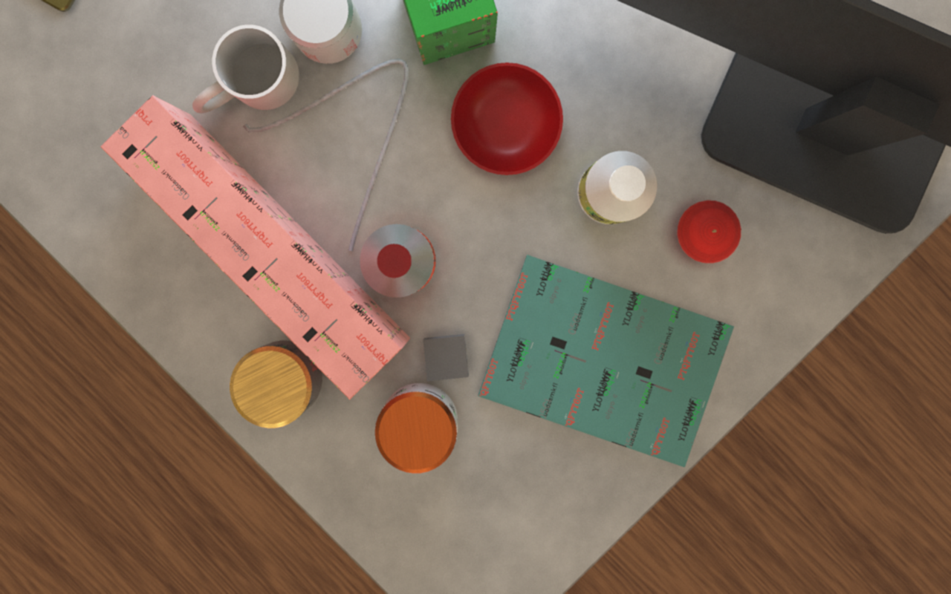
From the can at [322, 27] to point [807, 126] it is 45 centimetres.
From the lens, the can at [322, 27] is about 143 centimetres away.
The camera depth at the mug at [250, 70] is 155 centimetres.
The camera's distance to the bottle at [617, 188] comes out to 137 centimetres.
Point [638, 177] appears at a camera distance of 137 centimetres.
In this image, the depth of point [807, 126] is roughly 149 centimetres.
